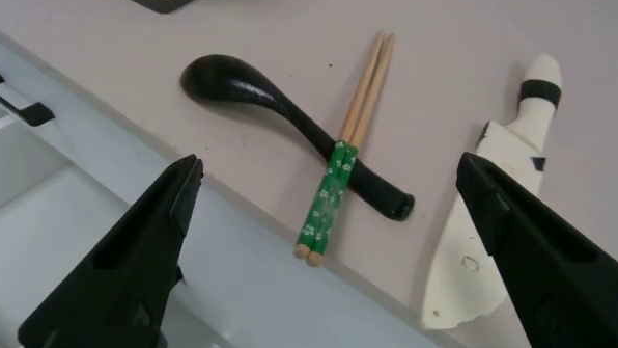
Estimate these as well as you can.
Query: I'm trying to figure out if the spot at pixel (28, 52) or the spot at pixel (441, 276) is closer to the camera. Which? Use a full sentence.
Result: Of the spot at pixel (28, 52) and the spot at pixel (441, 276), the shallower in depth is the spot at pixel (441, 276).
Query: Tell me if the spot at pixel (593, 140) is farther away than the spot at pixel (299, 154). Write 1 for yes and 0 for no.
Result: 1
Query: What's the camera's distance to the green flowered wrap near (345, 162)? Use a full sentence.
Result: The z-distance from the camera to the green flowered wrap near (345, 162) is 7.4 in.
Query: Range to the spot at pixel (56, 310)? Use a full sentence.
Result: The z-distance from the camera to the spot at pixel (56, 310) is 2.5 in.
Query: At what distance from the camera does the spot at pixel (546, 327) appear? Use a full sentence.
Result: The distance from the camera to the spot at pixel (546, 327) is 3.1 in.
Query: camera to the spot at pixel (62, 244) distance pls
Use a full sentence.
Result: Measured from the camera, the spot at pixel (62, 244) is 22.1 in away.
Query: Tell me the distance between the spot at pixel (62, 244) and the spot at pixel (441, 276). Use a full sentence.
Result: The actual distance between the spot at pixel (62, 244) and the spot at pixel (441, 276) is close to 24.3 in.
